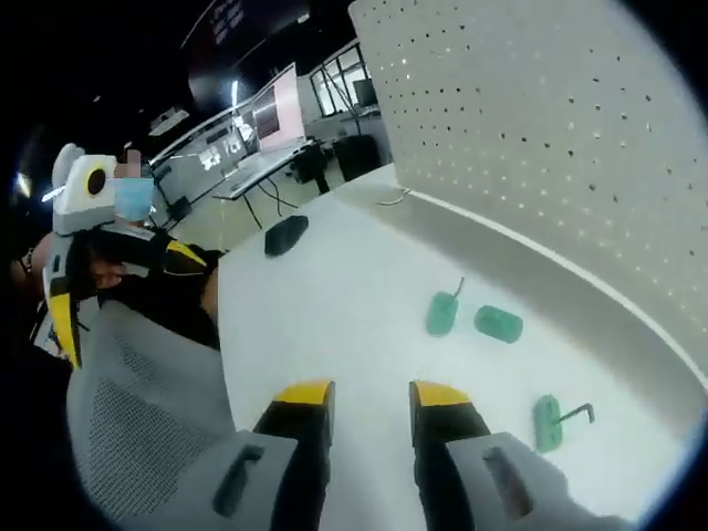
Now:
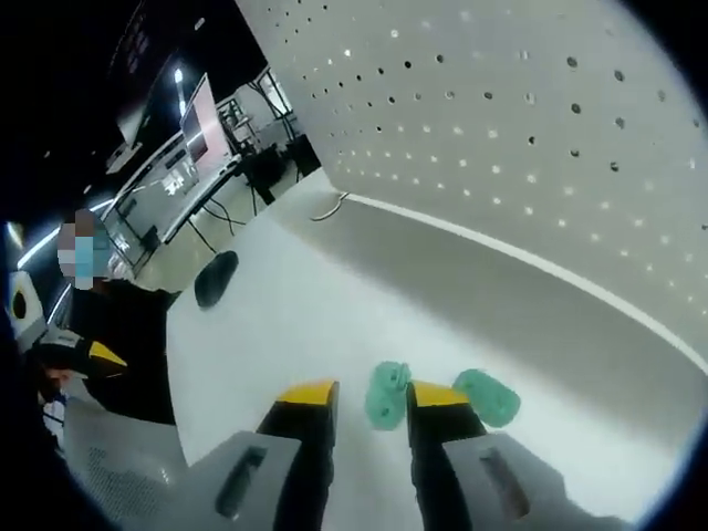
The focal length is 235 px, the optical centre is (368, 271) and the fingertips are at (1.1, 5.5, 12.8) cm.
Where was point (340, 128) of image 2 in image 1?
[414, 134]
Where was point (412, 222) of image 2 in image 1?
[467, 221]
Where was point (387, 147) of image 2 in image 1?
[453, 158]
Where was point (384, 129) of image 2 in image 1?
[451, 142]
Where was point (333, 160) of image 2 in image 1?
[404, 160]
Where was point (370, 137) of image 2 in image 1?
[438, 146]
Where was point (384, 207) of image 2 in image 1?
[443, 205]
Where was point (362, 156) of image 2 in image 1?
[430, 161]
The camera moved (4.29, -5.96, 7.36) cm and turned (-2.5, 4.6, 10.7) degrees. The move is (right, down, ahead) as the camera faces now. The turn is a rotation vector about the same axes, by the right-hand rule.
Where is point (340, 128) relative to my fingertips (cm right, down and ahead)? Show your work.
Match in image 1: (414, 134)
Lens distortion: too large to triangulate
Depth ≈ 21.0 cm
Right of the camera ≈ -3.0 cm
Down from the camera ≈ -14.9 cm
From the fingertips = (right, down, depth) - fingertips = (-3.0, -14.9, 21.0) - (1.1, 5.5, 12.8) = (-4.1, -20.4, 8.2) cm
Between the fingers? no
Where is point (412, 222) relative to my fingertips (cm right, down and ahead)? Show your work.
Match in image 1: (467, 221)
Lens distortion: too large to triangulate
Depth ≈ 23.7 cm
Right of the camera ≈ 4.5 cm
Down from the camera ≈ -5.1 cm
From the fingertips = (right, down, depth) - fingertips = (4.5, -5.1, 23.7) - (1.1, 5.5, 12.8) = (3.4, -10.6, 10.9) cm
Between the fingers? no
